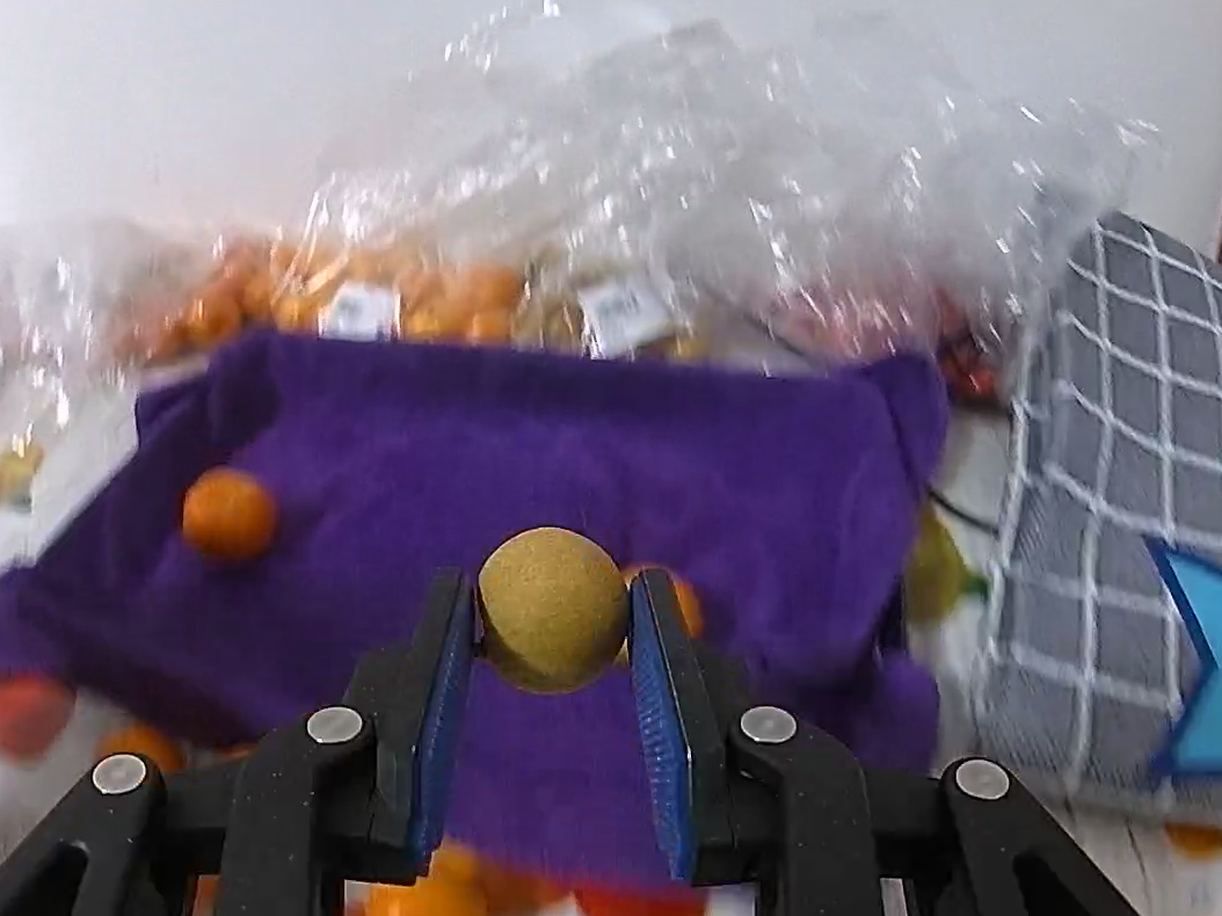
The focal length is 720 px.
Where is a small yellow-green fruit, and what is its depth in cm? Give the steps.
Pixel: (552, 594)
Endpoints: (553, 528), (553, 692)
Apparent size = 692 - 528 = 164 px
Physical size: about 2.8 cm
Depth = focal length * physical size / apparent size = 720 * 2.8 / 164 = 12.3 cm
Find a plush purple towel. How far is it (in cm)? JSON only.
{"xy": [778, 495], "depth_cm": 28.8}
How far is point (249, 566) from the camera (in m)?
0.282
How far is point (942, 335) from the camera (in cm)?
31.2
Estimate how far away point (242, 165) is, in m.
0.500
